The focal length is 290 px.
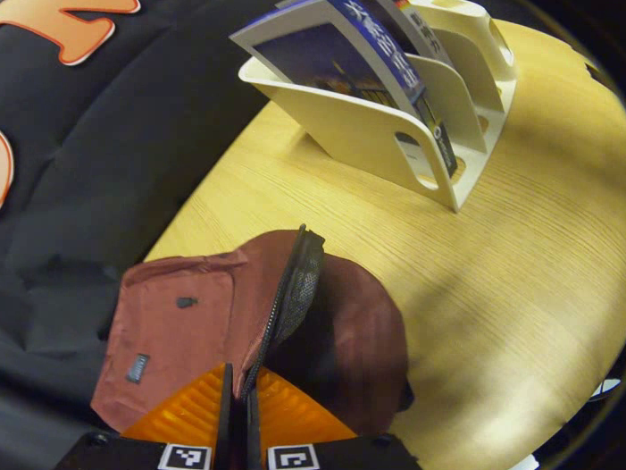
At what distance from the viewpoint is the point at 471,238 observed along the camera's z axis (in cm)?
26.7

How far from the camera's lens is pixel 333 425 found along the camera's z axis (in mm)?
83

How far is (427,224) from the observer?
0.996 feet

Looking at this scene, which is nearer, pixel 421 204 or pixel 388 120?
pixel 388 120

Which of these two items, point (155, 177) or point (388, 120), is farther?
point (155, 177)

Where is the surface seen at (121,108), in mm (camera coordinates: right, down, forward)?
(-338, -287, 402)

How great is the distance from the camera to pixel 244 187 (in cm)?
53.3

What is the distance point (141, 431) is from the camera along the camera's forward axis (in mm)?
61

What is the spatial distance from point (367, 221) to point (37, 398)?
75.1 cm

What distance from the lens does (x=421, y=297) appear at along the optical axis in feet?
0.888

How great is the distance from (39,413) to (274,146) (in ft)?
2.643

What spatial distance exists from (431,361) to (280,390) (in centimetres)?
19.0

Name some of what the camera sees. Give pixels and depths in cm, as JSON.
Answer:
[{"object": "maroon schoolbag", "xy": [181, 327], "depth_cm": 30.9}, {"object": "books", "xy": [350, 49], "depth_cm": 17.9}, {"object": "bookshelf", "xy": [368, 144], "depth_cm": 28.4}]

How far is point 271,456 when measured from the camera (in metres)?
0.058

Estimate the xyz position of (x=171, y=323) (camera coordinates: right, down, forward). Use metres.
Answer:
(-0.176, 0.131, 0.317)

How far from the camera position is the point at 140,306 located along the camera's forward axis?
350 millimetres

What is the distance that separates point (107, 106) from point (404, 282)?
57.7cm
